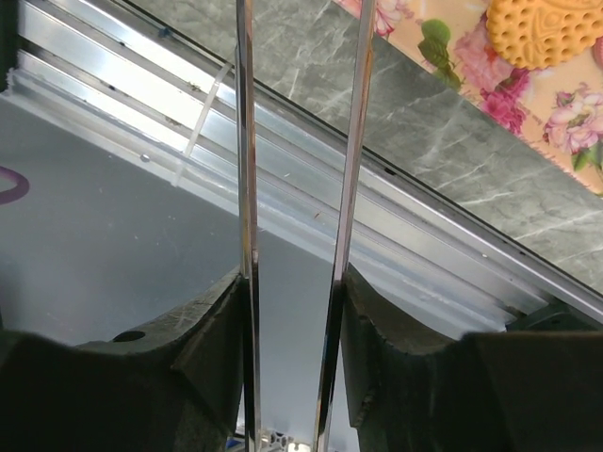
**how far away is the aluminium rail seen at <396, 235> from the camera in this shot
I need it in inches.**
10.6 inches.

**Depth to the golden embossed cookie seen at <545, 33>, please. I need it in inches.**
6.2 inches.

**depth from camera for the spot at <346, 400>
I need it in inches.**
18.9 inches.

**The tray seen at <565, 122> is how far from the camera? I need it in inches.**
7.7 inches.

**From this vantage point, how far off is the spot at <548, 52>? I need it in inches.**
6.4 inches.

